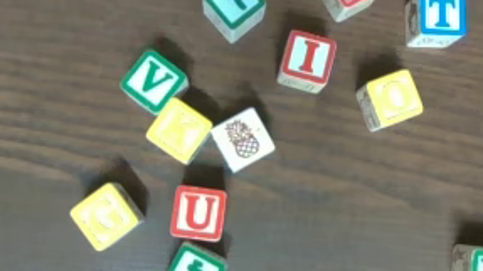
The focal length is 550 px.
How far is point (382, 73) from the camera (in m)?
0.377
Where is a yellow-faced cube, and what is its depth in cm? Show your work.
Position in the image: (180, 128)
Opposite edges: (159, 116), (200, 145)
Span in pixels = sqrt((200 - 159)^2 + (145 - 116)^2) = 50 px
Real span: about 3.0 cm
Depth = focal length * real span / span in pixels = 550 * 3.0 / 50 = 33.0 cm
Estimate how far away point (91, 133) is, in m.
0.357
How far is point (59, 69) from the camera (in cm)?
35.9
